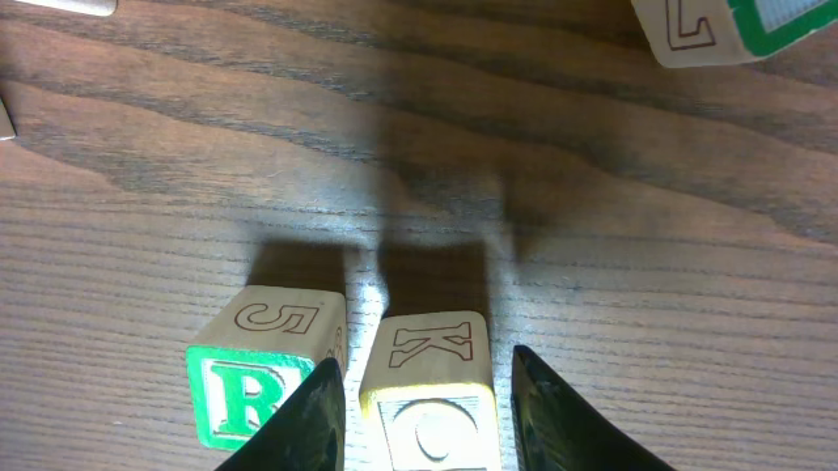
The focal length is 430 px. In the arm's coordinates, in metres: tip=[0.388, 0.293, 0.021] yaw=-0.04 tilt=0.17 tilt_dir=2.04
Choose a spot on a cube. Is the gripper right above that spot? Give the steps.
Cube: pixel (278, 331)
Going straight down, the gripper lands at: (413, 389)
Error right in the picture: about -0.032 m
Error up in the picture: about 0.010 m
Picture right, in the arm's axes = (cos(yaw), sin(yaw)) = (cos(-0.04), sin(-0.04)) = (0.999, -0.040)
Picture up, in the arm's axes = (-sin(yaw), cos(yaw)) = (0.040, 0.999)
Move = error right * picture right + error up * picture up = -0.032 * (0.999, -0.040) + 0.010 * (0.040, 0.999) = (-0.032, 0.011) m
Target = tip + move = (0.388, 0.293) + (-0.032, 0.011) = (0.356, 0.304) m
Length of the move = sqrt((-0.032)^2 + 0.011^2) = 0.034 m
Lined up (within 0.02 m)? 0.034 >= 0.02, so no
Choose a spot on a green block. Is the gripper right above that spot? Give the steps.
Green block: pixel (242, 380)
Going straight down, the gripper lands at: (413, 389)
Error right in the picture: about -0.038 m
Error up in the picture: about 0.001 m
Picture right, in the arm's axes = (cos(yaw), sin(yaw)) = (cos(-0.04), sin(-0.04)) = (0.999, -0.040)
Picture up, in the arm's axes = (-sin(yaw), cos(yaw)) = (0.040, 0.999)
Move = error right * picture right + error up * picture up = -0.038 * (0.999, -0.040) + 0.001 * (0.040, 0.999) = (-0.038, 0.003) m
Target = tip + move = (0.388, 0.293) + (-0.038, 0.003) = (0.350, 0.296) m
Length of the move = sqrt((-0.038)^2 + 0.003^2) = 0.038 m
Lined up (within 0.02 m)? 0.038 >= 0.02, so no
